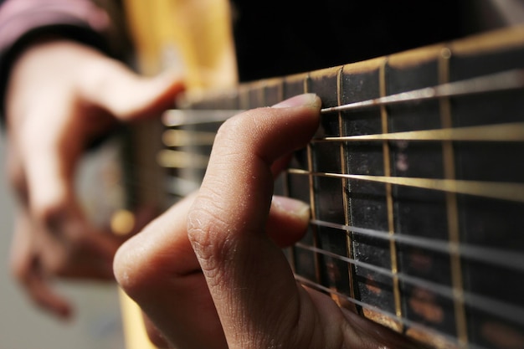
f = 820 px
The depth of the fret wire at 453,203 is thirteen centimetres.
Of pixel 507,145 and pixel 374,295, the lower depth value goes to pixel 507,145.
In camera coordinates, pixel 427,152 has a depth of fourteen centimetres.
